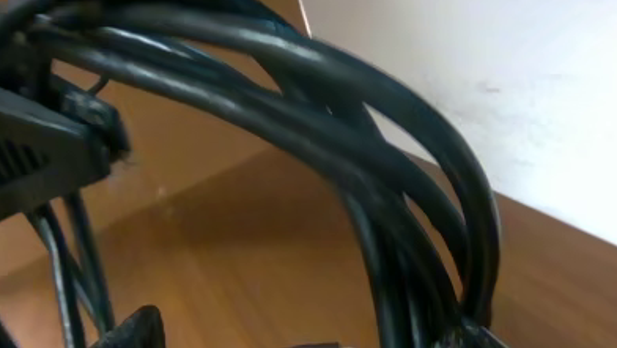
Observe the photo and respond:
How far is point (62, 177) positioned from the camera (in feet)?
0.44

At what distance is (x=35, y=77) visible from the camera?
129 mm

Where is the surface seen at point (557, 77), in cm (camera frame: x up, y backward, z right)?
(11.0, -57.8, 28.5)

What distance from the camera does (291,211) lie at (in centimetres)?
88.7

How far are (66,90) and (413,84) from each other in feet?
2.48

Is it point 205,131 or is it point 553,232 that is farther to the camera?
point 205,131

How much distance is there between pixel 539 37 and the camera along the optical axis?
57.6 centimetres

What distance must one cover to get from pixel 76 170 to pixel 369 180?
3.33 inches

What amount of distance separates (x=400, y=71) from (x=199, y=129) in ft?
1.45

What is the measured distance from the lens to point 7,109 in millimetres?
126

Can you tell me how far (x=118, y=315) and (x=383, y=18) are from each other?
2.033 ft

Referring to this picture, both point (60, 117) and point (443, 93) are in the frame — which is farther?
point (443, 93)

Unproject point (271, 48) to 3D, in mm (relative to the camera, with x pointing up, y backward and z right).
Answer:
(21, -83, -6)

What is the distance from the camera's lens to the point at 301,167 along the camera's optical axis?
3.360 feet

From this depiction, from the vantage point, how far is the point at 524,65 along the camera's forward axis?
24.17 inches

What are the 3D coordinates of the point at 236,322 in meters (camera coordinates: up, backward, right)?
(-0.194, -0.681, -0.094)

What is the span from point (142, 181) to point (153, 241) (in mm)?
163

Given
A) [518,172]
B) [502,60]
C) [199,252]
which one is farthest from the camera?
[199,252]

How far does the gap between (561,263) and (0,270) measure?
94.7cm

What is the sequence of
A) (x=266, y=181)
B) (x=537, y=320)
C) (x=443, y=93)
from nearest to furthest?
(x=537, y=320), (x=443, y=93), (x=266, y=181)

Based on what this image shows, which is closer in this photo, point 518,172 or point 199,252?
point 518,172

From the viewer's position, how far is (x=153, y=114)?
3.304 ft

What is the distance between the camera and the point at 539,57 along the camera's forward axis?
0.59 metres
